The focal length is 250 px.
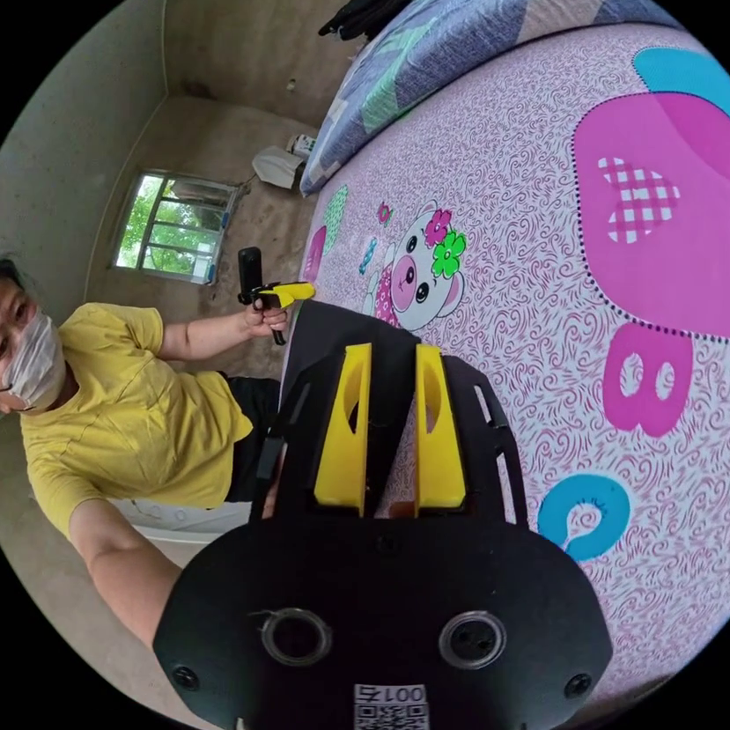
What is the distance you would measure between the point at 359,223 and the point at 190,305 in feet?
9.128

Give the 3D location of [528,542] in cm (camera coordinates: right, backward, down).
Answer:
(3.7, -4.1, 4.2)

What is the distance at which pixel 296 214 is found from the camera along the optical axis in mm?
2585

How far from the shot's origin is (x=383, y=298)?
0.239 meters

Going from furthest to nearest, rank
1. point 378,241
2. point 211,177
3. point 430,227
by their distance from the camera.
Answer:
point 211,177, point 378,241, point 430,227

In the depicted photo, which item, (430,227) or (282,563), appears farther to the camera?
(430,227)

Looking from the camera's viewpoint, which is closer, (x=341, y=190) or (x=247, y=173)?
(x=341, y=190)

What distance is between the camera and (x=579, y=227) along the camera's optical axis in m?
0.080

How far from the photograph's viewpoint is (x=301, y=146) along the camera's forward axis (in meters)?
2.061

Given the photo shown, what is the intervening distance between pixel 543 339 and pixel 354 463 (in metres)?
0.104

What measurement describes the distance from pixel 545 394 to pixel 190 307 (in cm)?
303.5

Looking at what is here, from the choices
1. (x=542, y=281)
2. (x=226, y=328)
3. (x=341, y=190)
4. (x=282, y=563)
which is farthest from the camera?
(x=226, y=328)

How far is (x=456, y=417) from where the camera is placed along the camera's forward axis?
0.080m

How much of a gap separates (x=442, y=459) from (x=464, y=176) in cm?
20.1

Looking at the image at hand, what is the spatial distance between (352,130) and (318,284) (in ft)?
0.915

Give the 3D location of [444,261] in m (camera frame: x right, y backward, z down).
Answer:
(0.058, -0.168, -0.077)

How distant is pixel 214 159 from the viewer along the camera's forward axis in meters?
1.987

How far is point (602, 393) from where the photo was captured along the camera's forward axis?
7.3 cm

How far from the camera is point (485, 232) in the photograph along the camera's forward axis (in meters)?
0.134

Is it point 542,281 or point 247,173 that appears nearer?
point 542,281

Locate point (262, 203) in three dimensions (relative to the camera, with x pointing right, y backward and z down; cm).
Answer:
(-122.9, -239.8, -185.2)

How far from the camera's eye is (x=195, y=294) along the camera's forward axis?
7.524 ft

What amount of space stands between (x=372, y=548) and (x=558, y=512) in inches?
3.89
